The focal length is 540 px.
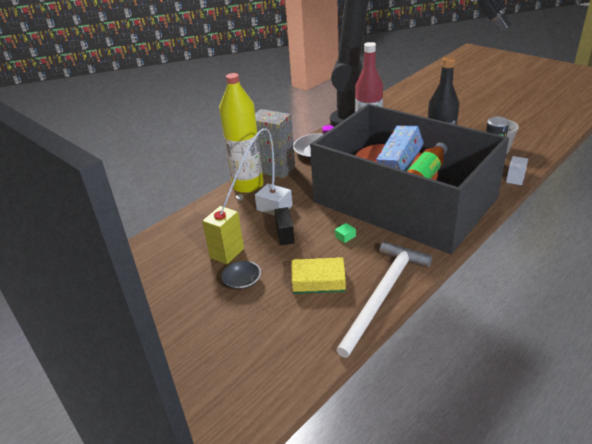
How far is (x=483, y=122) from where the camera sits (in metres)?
1.679

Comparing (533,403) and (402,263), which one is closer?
(402,263)

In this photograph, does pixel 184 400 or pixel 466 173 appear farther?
pixel 466 173

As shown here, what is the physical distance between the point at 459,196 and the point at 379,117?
1.380 ft

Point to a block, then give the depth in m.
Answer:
(345, 232), 1.248 m

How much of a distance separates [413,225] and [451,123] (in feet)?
1.088

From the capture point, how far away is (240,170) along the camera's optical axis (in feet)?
4.636

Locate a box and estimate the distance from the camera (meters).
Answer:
(401, 147), 1.274 meters

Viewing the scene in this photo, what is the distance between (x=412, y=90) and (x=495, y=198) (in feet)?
2.324

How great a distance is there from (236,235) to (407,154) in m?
0.447

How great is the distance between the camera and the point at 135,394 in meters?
0.682

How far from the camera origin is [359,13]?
1.488 metres

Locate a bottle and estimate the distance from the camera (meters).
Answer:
(240, 136), 1.354 meters

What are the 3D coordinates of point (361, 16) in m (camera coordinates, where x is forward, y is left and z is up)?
(1.495, -0.180, 0.569)

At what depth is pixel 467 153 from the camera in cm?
133.2

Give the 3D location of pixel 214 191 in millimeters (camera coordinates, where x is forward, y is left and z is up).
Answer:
(1471, 224, 85)

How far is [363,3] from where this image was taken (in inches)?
58.04

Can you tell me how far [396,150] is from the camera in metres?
1.275

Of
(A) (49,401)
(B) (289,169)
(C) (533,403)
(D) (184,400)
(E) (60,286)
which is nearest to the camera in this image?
(E) (60,286)

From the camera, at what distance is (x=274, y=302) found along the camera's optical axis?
3.652 ft
